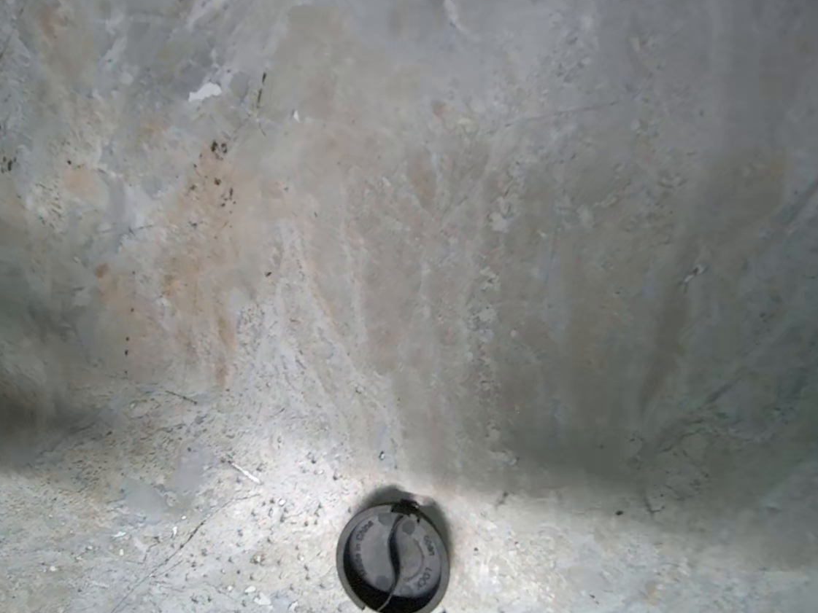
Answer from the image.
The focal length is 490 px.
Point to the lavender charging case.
I don't see any lavender charging case in this image.
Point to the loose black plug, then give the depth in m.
(394, 560), 0.160 m
